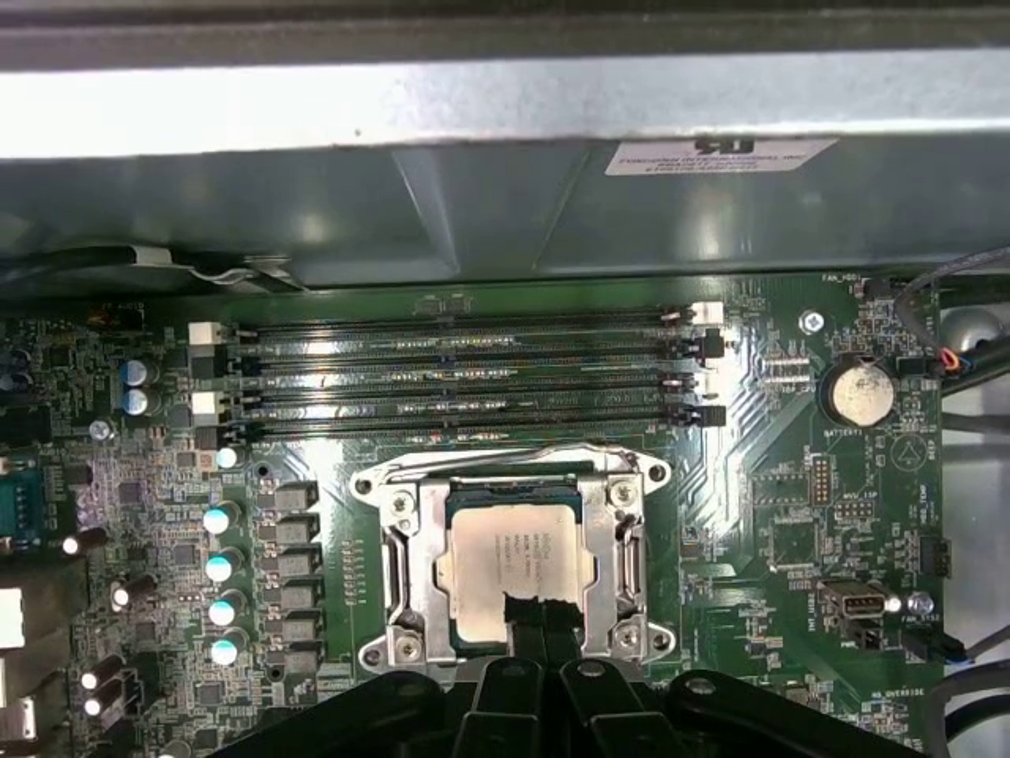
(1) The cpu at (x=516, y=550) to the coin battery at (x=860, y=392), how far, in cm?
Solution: 12 cm.
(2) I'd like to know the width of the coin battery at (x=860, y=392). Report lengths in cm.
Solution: 2 cm.
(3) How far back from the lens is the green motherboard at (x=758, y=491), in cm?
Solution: 21 cm.
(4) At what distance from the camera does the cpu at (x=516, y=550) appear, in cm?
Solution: 20 cm.
